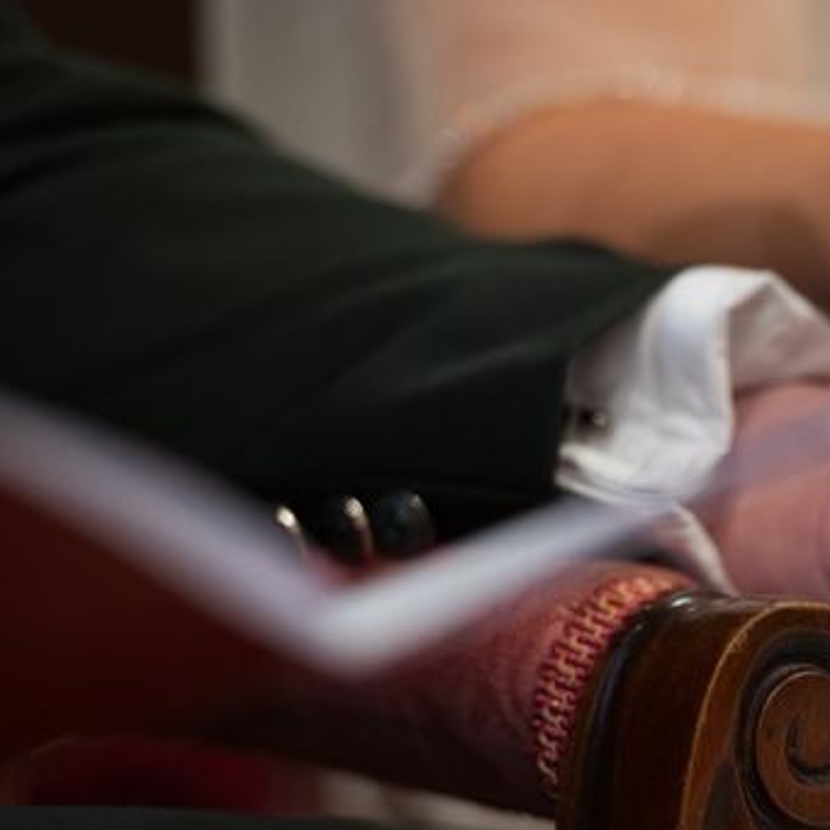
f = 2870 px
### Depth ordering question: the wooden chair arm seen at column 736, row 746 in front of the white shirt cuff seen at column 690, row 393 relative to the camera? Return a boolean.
true

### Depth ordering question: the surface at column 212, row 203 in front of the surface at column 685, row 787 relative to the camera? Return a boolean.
false

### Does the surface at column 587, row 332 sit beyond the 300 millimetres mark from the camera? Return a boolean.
true

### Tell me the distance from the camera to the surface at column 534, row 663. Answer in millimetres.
521 millimetres

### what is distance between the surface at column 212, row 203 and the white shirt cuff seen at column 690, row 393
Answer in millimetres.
124 millimetres

